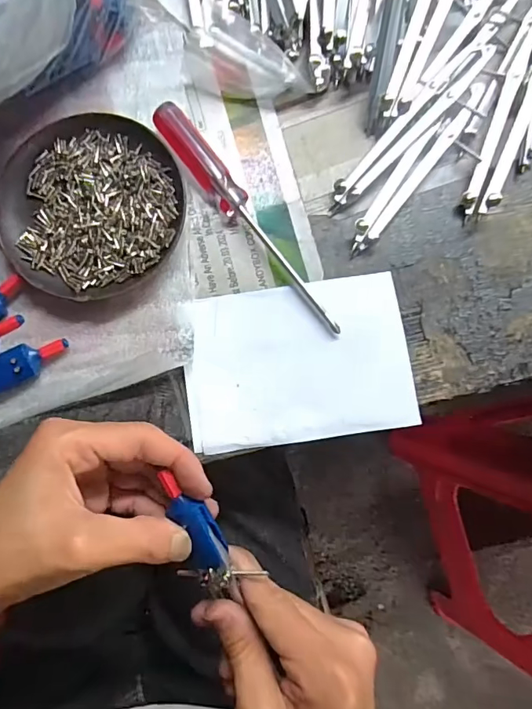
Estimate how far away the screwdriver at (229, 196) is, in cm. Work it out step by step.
Edge pixels: (159, 105), (337, 336)
Physical size across the view: about 18.2 cm
Size in the image = sqrt((337 - 159)^2 + (336 - 105)^2) = 292 px
Focal length: about 470 px
Distance from the camera = focal length * physical size / size in the image = 470 * 18.2 / 292 = 29.3 cm
